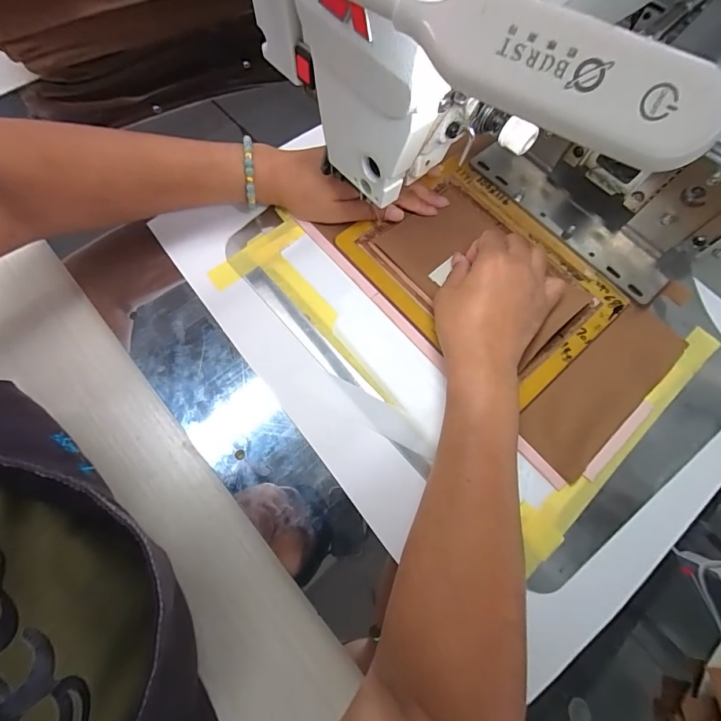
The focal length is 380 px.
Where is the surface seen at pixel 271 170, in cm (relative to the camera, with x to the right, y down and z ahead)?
(-7.8, -16.8, 33.4)

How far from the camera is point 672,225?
1.109 feet

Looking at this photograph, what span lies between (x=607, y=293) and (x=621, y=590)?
24.8cm

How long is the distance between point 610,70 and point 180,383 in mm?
321

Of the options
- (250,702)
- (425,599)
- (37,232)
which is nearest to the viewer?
(425,599)

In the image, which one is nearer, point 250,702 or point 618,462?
point 250,702

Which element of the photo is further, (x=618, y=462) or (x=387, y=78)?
(x=618, y=462)

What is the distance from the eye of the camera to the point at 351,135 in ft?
0.84

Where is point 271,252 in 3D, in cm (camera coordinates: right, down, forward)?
(-8.5, -10.4, 36.2)

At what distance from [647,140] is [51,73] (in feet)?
1.99

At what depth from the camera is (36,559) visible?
0.623ft

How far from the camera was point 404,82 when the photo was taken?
0.18 metres

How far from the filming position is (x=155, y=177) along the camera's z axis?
311 mm

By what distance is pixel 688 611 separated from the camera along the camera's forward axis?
0.45 meters

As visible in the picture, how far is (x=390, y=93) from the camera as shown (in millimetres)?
199

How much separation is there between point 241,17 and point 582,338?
55.0 centimetres

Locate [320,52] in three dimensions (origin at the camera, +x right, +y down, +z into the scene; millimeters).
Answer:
(-23, -180, 221)

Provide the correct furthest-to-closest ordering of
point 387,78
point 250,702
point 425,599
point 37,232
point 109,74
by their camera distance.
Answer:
point 109,74 > point 37,232 > point 250,702 > point 425,599 > point 387,78

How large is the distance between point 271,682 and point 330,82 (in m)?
0.40

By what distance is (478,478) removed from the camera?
243mm

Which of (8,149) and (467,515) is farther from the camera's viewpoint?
(8,149)

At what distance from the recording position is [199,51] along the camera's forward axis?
484mm

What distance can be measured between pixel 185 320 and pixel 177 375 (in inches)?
1.99
